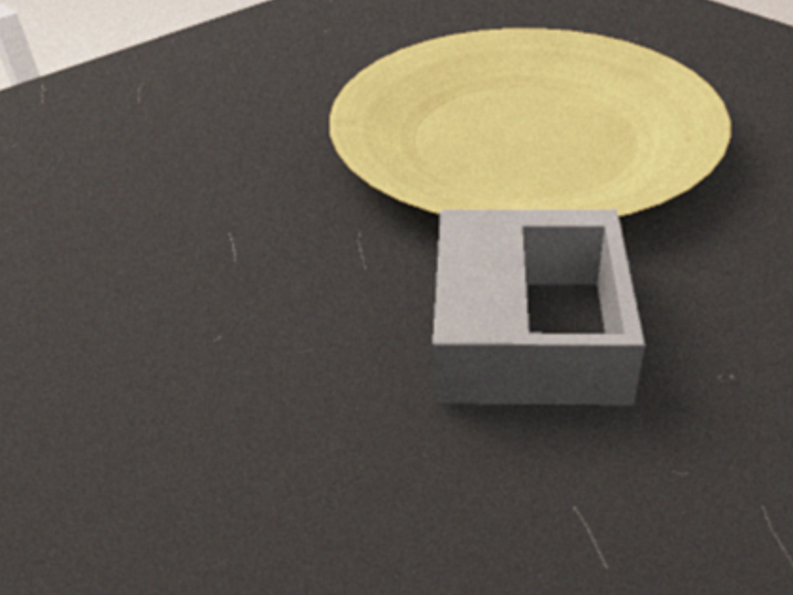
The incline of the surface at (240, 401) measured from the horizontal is 0°.
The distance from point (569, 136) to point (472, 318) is 21.2 centimeters.
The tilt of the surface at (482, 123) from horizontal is 0°.
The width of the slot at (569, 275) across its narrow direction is 3.9 centimeters.
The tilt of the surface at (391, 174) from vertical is 68°.
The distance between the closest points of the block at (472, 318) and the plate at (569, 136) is 0.5 centimeters.
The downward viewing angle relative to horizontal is 40°.
